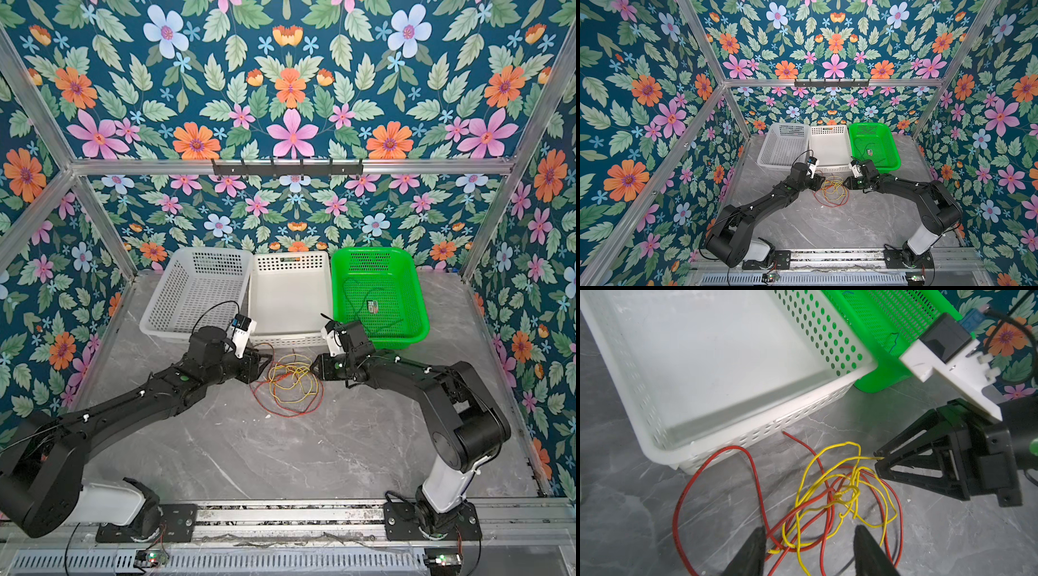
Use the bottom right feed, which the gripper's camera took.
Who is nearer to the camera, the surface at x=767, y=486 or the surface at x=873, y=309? The surface at x=767, y=486.
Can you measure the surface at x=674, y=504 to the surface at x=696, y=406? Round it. 11 cm.
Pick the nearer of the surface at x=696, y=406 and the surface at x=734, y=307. The surface at x=696, y=406.
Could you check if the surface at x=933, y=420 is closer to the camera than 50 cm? Yes.
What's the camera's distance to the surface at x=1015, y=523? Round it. 31 cm.
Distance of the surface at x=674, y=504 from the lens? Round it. 19 cm.
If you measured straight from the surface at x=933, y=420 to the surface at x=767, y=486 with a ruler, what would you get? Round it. 20 cm.
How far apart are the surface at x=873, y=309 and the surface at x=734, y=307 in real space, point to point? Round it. 33 cm.
